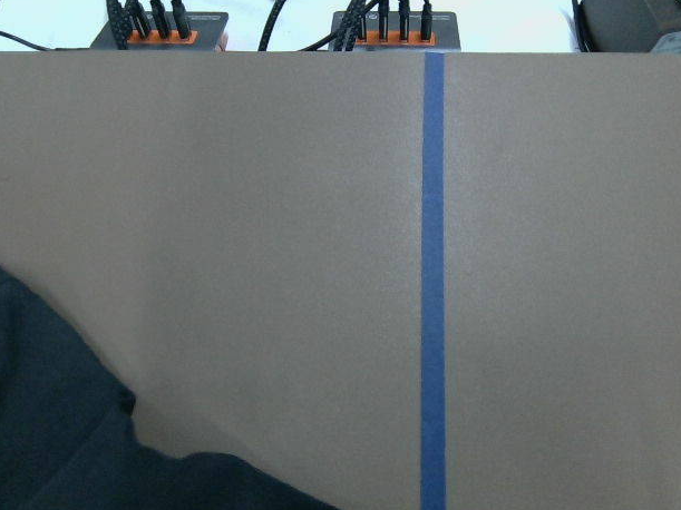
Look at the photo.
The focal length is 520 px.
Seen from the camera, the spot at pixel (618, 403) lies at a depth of 215 millimeters.
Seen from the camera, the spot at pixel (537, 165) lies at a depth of 252 millimeters.
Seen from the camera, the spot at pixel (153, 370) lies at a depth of 226 millimeters.
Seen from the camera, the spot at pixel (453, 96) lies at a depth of 267 millimeters.
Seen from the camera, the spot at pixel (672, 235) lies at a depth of 239 millimeters.
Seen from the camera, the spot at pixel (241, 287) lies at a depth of 237 millimeters.
